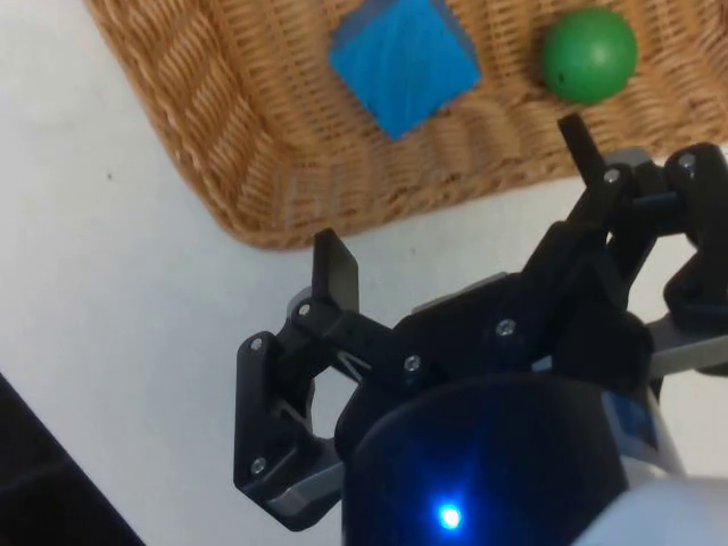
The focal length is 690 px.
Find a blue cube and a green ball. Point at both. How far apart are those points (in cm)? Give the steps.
Blue cube: pixel (404, 64), depth ≈ 30.2 cm
Green ball: pixel (588, 55), depth ≈ 31.3 cm
Gap in the image plane ≈ 8.4 cm
Depth gap = 31.3 - 30.2 = 1.1 cm
Straight-line distance = √(gap in the image plane² + depth gap²) = √(8.4² + 1.1²) = 8.5 cm
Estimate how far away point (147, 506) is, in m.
0.598
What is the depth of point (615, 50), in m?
0.313
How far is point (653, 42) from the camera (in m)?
0.347
